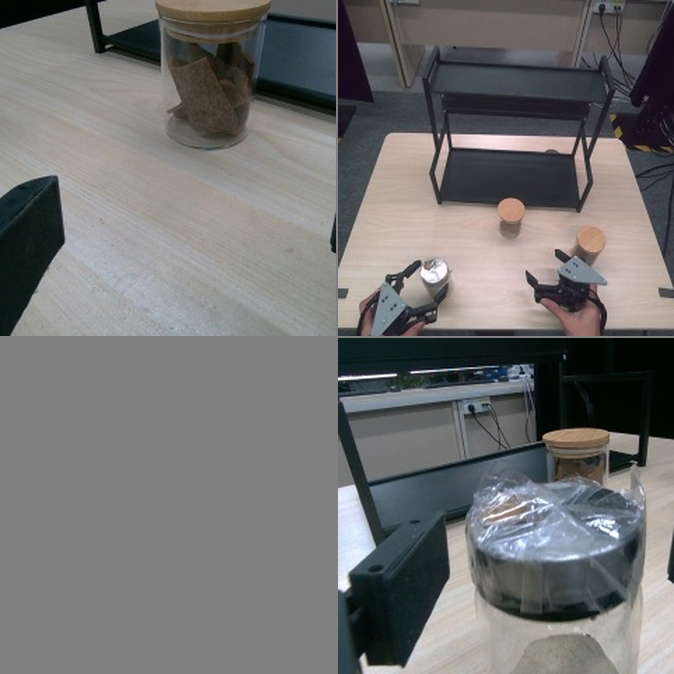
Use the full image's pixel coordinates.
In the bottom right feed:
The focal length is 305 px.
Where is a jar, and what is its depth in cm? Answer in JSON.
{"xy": [557, 541], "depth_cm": 7.8}
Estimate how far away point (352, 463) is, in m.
0.26
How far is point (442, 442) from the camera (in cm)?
174.4
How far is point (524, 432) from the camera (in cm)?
204.8
